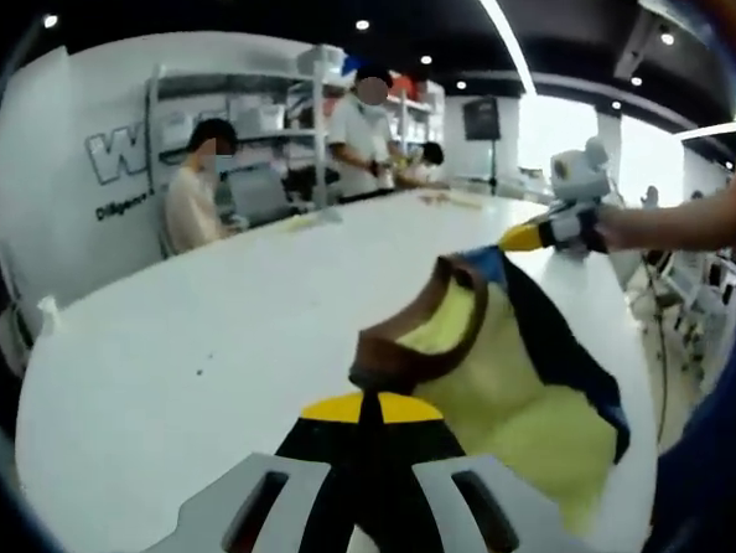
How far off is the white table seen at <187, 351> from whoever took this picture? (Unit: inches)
Around 13.0 in.
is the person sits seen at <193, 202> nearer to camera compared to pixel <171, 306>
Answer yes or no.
no
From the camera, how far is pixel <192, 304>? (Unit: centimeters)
45.4 cm.
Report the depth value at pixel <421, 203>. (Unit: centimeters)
About 131.3 cm.
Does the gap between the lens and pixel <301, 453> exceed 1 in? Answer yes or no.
yes
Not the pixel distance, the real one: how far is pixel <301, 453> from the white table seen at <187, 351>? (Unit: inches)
roughly 15.0 in
